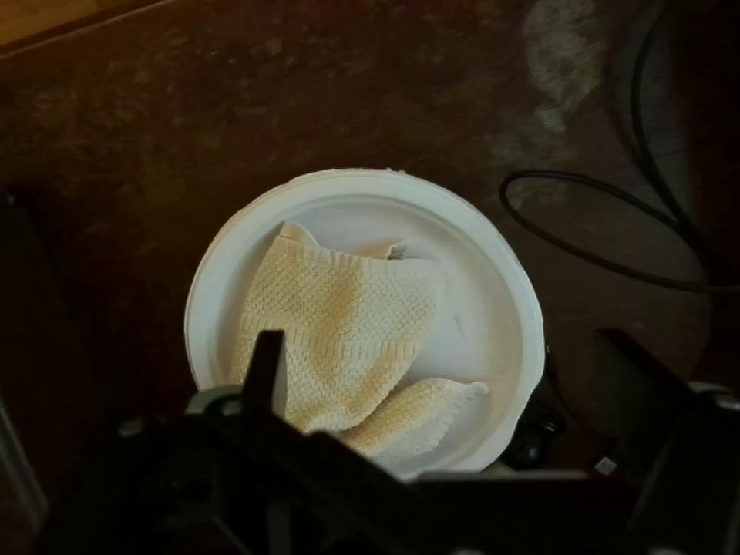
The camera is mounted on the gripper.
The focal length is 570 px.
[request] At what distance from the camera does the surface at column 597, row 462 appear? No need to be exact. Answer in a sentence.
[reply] That's 0.46m.
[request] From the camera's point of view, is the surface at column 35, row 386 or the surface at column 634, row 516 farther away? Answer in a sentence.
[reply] The farther one is the surface at column 35, row 386.
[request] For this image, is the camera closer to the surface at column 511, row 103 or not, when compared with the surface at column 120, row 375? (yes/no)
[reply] Yes.
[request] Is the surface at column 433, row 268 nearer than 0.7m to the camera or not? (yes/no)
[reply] Yes.
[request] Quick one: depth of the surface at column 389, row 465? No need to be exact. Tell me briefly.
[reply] Approximately 0.42m.
